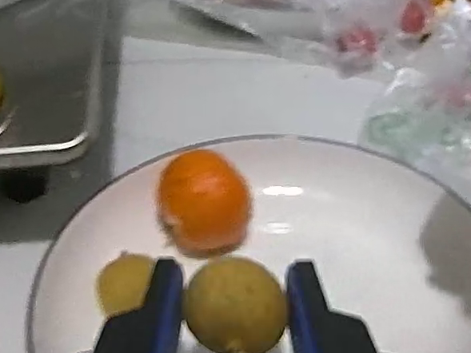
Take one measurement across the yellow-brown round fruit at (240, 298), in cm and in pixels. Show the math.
True size ~ 2.3 cm
Edge pixels: (214, 352), (258, 264)
Size in pixels = sqrt((258 - 214)**2 + (352 - 264)**2) = 98 px
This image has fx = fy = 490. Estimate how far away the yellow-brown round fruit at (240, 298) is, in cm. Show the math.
Depth = focal length * true size / size in pixels = 490 * 2.3 / 98 = 11.5 cm
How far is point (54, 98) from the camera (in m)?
0.184
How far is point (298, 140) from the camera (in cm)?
22.6
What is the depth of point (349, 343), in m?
0.088
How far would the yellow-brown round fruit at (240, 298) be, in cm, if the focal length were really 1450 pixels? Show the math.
Depth = focal length * true size / size in pixels = 1450 * 2.3 / 98 = 34.0 cm
